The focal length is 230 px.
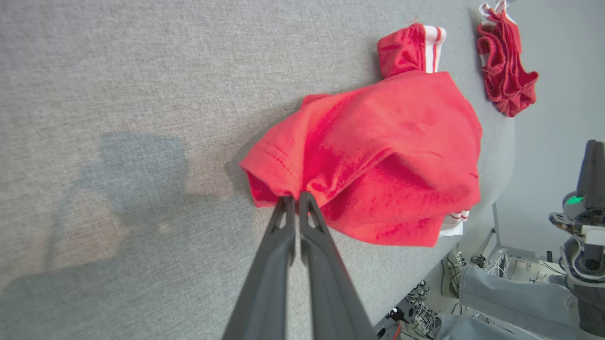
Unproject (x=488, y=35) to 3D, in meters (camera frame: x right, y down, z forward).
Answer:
(0.288, -0.225, 0.341)

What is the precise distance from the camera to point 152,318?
13.0cm

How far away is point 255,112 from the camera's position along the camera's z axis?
0.16 meters

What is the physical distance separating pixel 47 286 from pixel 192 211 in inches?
2.94

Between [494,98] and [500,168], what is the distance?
0.526ft

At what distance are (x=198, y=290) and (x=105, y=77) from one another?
13.1 centimetres

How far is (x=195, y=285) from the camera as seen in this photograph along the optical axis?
14.2 centimetres

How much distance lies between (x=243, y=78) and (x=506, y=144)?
1.828 feet

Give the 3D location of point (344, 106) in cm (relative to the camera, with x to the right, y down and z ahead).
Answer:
(2.6, -4.7, 14.5)

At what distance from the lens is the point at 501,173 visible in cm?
45.5

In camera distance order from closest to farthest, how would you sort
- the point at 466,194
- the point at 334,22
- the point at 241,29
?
1. the point at 466,194
2. the point at 241,29
3. the point at 334,22

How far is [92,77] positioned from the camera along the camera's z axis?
0.11m

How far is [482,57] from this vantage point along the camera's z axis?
14.03 inches

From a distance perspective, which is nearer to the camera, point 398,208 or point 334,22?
point 398,208

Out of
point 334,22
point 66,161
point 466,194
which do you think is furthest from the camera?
point 334,22

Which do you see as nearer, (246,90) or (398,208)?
(398,208)

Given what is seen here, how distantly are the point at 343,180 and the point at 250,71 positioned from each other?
10.0 cm

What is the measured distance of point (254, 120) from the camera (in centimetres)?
15.7

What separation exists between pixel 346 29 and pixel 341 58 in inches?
1.13

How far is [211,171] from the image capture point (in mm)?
144

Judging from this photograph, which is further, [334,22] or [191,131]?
[334,22]

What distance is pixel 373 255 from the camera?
23.7 cm

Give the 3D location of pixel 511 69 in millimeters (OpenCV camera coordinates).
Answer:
(319, -171, 337)
